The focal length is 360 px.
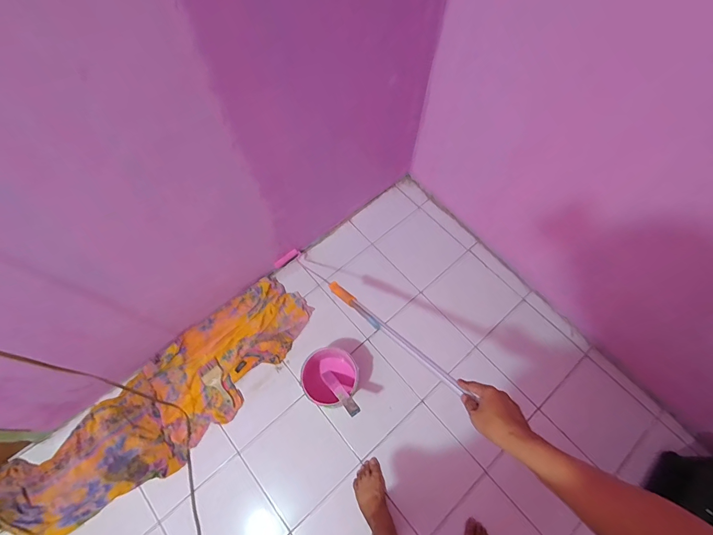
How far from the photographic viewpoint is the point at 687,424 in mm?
1228

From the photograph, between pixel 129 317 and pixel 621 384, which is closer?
pixel 129 317

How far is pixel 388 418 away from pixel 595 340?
82.7 cm

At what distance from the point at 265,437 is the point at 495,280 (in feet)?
3.499

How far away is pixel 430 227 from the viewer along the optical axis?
62.93 inches

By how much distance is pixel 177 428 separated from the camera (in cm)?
122.1

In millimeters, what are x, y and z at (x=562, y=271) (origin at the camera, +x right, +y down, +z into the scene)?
(745, 14, 1298)

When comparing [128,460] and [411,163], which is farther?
[411,163]

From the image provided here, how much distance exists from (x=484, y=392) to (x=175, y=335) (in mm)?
1086

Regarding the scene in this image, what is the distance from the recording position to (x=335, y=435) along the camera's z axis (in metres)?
1.237

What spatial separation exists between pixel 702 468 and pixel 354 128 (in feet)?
4.588

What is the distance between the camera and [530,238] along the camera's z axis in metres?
1.341

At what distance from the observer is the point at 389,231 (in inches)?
62.13

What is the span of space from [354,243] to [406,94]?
607 mm

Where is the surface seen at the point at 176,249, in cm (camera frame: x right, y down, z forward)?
(-53.8, -5.3, 107.7)

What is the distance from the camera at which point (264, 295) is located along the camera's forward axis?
142.1 cm

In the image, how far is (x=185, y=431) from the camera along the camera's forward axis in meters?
1.220

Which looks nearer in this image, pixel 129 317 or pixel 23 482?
pixel 129 317

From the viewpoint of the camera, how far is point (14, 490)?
1.145 meters

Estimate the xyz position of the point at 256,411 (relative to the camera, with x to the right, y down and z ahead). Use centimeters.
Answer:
(-35.2, 50.8, 127.1)

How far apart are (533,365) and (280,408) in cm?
94.5
